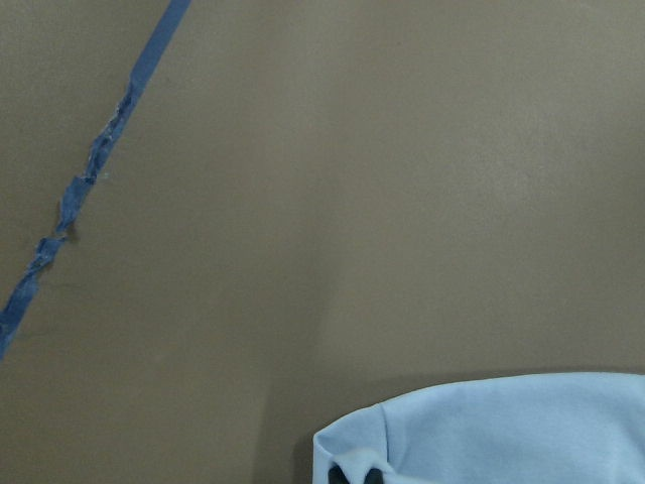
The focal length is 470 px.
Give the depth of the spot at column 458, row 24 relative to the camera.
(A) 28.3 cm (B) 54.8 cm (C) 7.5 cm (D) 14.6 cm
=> A
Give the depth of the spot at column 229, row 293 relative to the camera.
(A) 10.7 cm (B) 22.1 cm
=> B
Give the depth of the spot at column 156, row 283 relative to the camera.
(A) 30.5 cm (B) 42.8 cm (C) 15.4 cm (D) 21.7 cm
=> D
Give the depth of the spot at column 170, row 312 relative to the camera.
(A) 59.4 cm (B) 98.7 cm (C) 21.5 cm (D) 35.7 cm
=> C
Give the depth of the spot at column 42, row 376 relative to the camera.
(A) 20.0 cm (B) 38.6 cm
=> A
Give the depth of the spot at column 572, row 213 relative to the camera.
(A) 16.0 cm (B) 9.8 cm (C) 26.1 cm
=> C
